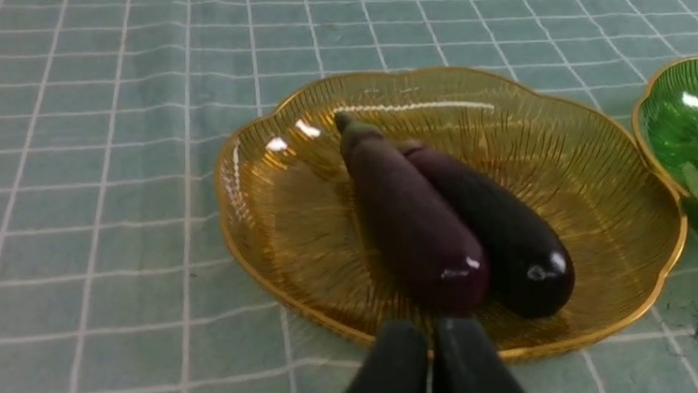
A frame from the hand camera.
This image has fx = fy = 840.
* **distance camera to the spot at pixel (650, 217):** 445 millimeters
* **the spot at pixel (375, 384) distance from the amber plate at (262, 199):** 377 millimeters
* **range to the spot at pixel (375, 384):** 96 millimeters
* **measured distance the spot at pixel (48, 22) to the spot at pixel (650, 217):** 447 millimeters
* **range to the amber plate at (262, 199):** 468 millimeters
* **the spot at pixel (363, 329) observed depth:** 406 millimeters
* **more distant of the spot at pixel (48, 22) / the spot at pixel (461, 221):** the spot at pixel (48, 22)
